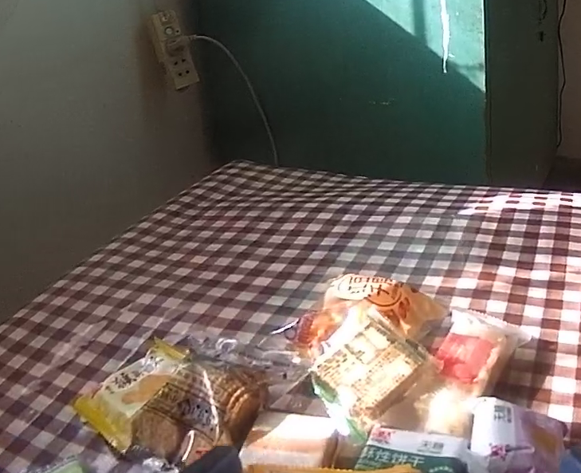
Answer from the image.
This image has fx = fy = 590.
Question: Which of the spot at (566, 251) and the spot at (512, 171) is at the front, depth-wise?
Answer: spot at (566, 251)

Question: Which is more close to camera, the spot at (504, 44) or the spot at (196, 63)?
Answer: spot at (504, 44)

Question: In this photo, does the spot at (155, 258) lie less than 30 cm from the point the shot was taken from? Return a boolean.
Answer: False

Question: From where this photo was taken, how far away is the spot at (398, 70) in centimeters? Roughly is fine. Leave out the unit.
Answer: 98

